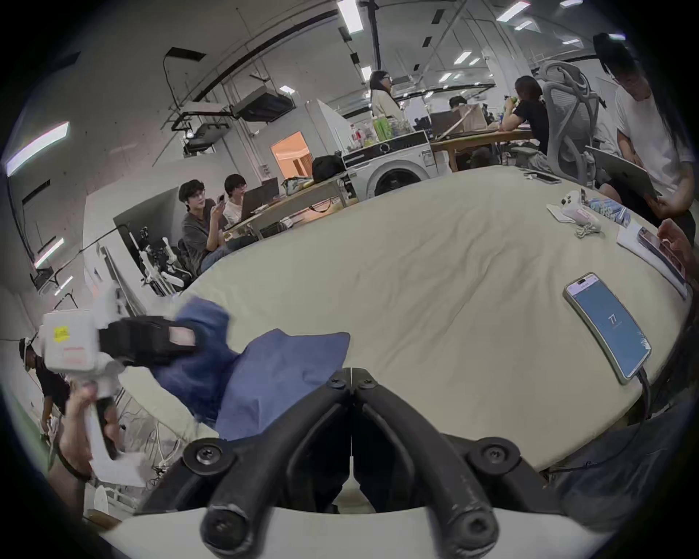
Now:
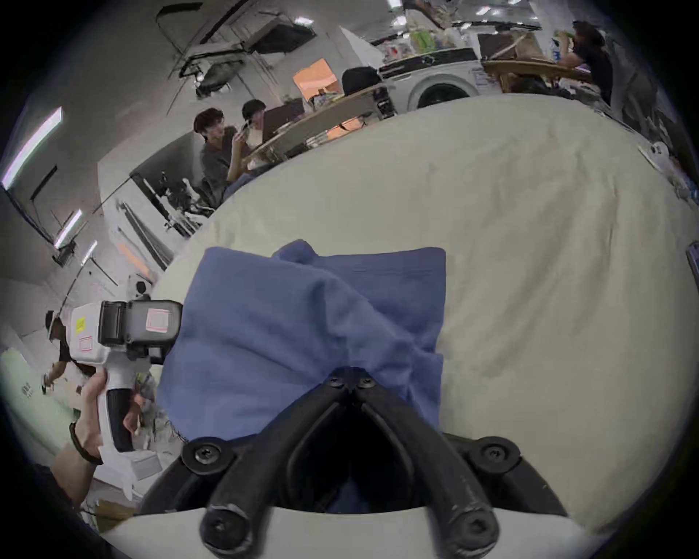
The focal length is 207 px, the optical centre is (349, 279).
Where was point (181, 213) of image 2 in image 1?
[158, 271]
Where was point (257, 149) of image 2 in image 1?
[236, 226]
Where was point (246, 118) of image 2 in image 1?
[227, 191]
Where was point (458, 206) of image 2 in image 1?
[365, 305]
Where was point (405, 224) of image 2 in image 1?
[335, 318]
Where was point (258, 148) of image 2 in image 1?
[237, 225]
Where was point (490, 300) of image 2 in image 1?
[368, 357]
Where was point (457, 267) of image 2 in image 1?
[355, 342]
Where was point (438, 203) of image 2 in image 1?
[355, 304]
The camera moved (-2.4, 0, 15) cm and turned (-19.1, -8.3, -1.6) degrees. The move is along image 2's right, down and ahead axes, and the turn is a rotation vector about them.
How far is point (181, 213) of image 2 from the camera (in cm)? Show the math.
Same point in image 1: (158, 271)
Lens distortion: too large to triangulate
Estimated depth ≈ 228.9 cm
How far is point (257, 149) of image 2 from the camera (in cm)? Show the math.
Same point in image 1: (236, 226)
Lens distortion: too large to triangulate
Estimated depth ≈ 106.2 cm
